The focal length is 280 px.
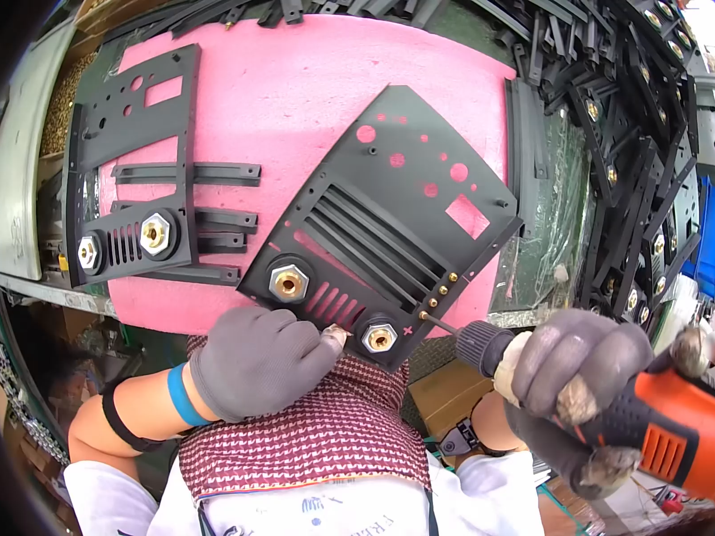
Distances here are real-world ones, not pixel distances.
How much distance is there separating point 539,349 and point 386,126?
165 mm

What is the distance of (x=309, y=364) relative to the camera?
16.6 centimetres

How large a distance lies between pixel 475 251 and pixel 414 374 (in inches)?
10.99

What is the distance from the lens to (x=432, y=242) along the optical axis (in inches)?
8.35

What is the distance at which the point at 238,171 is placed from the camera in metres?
0.179

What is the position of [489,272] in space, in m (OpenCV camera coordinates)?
(0.127, 0.005, 0.243)

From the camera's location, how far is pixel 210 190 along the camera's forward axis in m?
0.186

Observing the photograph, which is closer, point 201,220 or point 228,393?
point 228,393

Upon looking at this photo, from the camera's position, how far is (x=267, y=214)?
0.655 ft

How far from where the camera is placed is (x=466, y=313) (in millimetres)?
253

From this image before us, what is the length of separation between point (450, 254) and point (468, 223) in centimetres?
3.6

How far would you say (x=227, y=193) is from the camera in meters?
0.190

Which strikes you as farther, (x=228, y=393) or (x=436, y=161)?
(x=436, y=161)

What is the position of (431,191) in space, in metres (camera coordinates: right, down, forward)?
(0.054, -0.057, 0.193)

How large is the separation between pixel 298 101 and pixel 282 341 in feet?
0.561

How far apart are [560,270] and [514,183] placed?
129 millimetres

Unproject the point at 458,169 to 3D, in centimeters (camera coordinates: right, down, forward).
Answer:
(7.4, -7.4, 18.6)

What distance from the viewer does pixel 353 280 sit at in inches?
8.43

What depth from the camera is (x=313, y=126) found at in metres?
0.184

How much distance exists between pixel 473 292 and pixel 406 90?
18.8 cm
